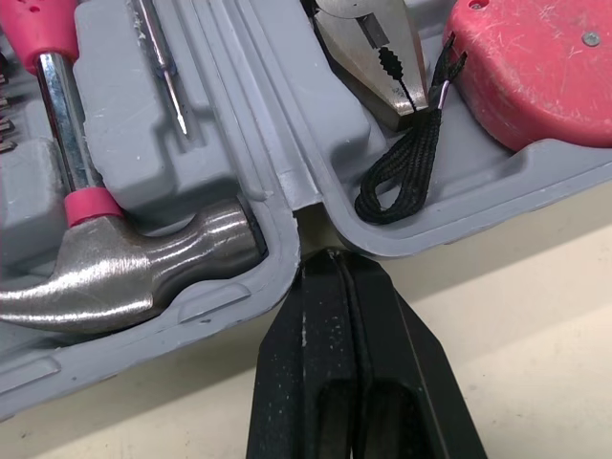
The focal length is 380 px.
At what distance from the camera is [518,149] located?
0.324 feet

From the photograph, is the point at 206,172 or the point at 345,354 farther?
the point at 206,172

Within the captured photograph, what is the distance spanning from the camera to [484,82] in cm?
9.8

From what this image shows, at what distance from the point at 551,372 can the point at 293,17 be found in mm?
118

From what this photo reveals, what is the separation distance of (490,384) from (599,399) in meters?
0.027

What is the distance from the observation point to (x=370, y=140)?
100mm

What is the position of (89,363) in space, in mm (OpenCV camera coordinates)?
(-46, 28, 80)

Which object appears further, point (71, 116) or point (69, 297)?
point (71, 116)

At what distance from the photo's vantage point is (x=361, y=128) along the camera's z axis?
9.5cm

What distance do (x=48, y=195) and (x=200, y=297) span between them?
0.166ft

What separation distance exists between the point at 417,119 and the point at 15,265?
0.113 metres

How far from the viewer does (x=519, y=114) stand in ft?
0.305

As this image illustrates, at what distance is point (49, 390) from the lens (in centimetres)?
7.8

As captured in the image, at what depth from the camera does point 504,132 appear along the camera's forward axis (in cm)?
9.8

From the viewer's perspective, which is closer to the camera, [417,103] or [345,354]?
[345,354]

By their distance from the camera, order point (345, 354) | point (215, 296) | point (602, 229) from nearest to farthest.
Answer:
point (345, 354)
point (215, 296)
point (602, 229)

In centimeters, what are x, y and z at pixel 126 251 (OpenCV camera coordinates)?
(-4.1, 0.4, 8.8)

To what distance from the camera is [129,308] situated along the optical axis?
8.4 cm

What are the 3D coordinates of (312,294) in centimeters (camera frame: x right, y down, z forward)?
(0.2, 1.2, 7.6)

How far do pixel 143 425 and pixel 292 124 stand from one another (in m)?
0.086

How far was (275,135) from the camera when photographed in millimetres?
95

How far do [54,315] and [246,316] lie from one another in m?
0.044

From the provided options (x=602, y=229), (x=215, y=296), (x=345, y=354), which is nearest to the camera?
(x=345, y=354)
